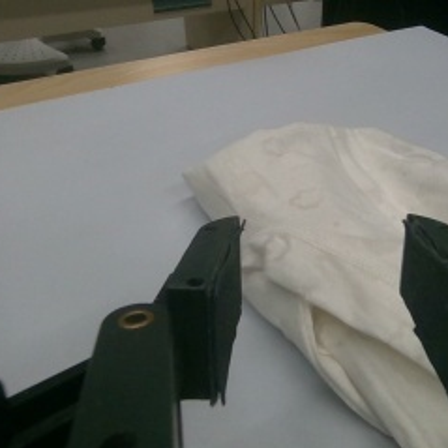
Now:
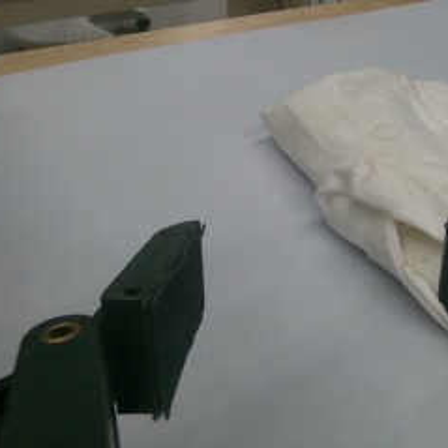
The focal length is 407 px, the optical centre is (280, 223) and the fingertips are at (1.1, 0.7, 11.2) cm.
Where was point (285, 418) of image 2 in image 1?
out of view
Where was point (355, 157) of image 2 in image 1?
[271, 231]
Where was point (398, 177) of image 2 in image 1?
[312, 254]
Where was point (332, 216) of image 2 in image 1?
[251, 291]
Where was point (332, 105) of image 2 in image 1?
[253, 169]
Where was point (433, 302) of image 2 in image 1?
[344, 389]
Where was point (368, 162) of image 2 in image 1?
[283, 237]
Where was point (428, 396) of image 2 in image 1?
out of view
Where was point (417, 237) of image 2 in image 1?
[330, 319]
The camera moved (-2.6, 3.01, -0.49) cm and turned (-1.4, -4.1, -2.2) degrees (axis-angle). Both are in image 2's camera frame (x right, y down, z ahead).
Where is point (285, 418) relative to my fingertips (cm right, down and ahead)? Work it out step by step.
Match in image 1: out of view, so can't triangulate
Depth ≈ 13.6 cm
Right of the camera = (x - centre x) · depth / focal length = (285 - 280) · 13.6 / 407 = 0.2 cm
Down from the camera = (y - centre y) · depth / focal length = (418 - 223) · 13.6 / 407 = 6.5 cm
Offset = (right, down, depth) - fingertips = (0.2, 6.5, 13.6) - (1.1, 0.7, 11.2) = (-0.9, 5.8, 2.4) cm
Between the fingers? no
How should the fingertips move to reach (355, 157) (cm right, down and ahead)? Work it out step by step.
Match in image 1: (271, 231)
Lens distortion: small
With the camera's turn undone = (271, 231) rotated by (1.4, 4.1, 2.2) degrees = (300, 221)
Parallax in y = 221 - 157 = 64 px
Pixels from centre = 221 - 223 = -2 px
Depth = (focal length · move down - pixels from centre · move ahead) / parallax = (407 · 3.01 - (-2) · (-0.49)) / 64 = (1225.07 - 0.98) / 64 = 1224.09 / 64 = 19.1 cm
Right of the camera = (x - centre x) · depth / focal length = (355 - 280) · 19.1 / 407 = 3.5 cm
Down from the camera = (y - centre y) · depth / focal length = (157 - 223) · 19.1 / 407 = -3.1 cm
Offset = (right, down, depth) - fingertips = (3.5, -3.1, 19.1) - (1.1, 0.7, 11.2) = (2.4, -3.8, 7.9) cm
Between the fingers? no
